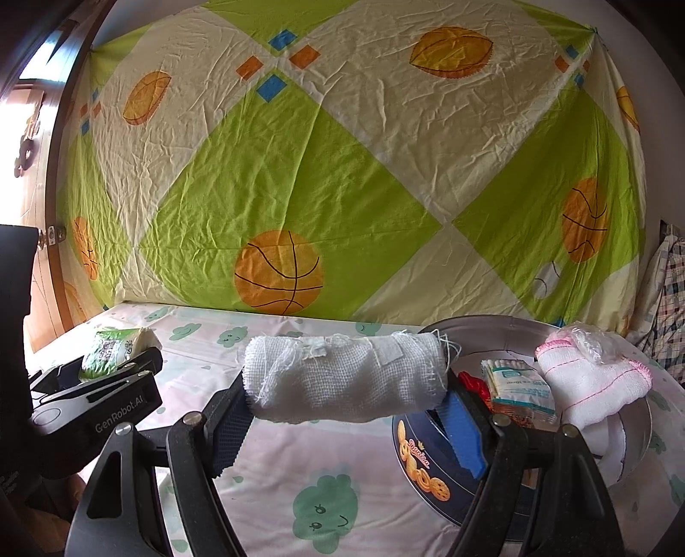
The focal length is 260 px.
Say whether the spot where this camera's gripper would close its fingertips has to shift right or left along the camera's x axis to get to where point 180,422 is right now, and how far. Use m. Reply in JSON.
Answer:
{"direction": "left", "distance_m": 0.056}

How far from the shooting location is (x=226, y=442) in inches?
2.82

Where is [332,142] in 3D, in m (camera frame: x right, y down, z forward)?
(-0.019, -0.209, 0.317)

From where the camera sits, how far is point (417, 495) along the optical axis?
14.7cm

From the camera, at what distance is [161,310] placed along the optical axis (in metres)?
0.449

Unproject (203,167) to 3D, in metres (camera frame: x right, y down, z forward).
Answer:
(-0.227, -0.203, 0.338)

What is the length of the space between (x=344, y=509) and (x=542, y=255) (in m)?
0.458

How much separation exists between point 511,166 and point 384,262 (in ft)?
0.834

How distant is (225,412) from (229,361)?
263mm

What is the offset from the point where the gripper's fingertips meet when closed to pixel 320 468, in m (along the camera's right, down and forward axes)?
(-0.021, 0.100, 0.045)

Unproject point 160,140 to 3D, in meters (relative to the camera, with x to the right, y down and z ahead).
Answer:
(-0.333, -0.278, 0.322)

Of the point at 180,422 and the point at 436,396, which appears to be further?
the point at 436,396

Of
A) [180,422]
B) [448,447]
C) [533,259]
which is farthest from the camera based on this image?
[533,259]

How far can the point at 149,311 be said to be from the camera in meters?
0.444

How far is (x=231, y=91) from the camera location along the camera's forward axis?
0.960 feet

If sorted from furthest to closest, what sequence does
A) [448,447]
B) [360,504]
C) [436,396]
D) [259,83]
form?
[259,83] > [360,504] > [448,447] > [436,396]

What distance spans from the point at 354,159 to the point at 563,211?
0.369m

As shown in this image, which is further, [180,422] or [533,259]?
[533,259]

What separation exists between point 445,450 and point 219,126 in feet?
1.556

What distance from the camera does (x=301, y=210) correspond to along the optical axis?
0.353 meters

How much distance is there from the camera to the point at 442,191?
33.0 cm

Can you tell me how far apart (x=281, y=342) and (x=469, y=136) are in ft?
1.231

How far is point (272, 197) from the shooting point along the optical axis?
0.349 metres

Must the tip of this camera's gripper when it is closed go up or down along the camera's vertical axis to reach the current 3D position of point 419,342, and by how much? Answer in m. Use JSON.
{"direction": "up", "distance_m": 0.018}

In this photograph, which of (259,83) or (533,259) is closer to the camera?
(259,83)

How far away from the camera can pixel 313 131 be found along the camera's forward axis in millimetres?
313

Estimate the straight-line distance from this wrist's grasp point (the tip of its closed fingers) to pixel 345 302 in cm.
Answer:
29.5
